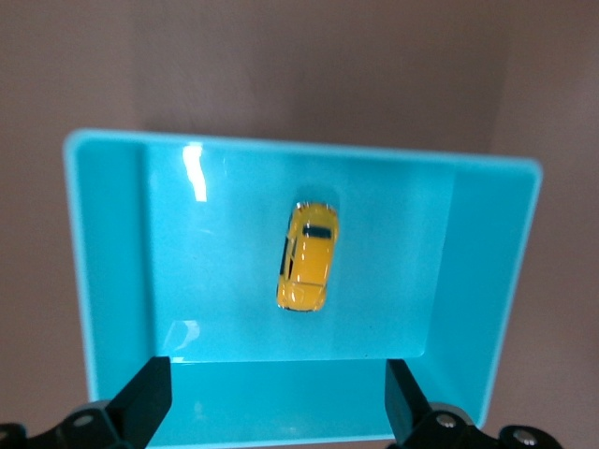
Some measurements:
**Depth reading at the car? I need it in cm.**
27.9 cm.

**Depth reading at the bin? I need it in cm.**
24.4 cm.

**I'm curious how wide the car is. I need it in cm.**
3.7 cm.

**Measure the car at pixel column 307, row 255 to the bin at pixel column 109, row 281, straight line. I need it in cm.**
14.0 cm.

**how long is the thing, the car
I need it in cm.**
9.0 cm.

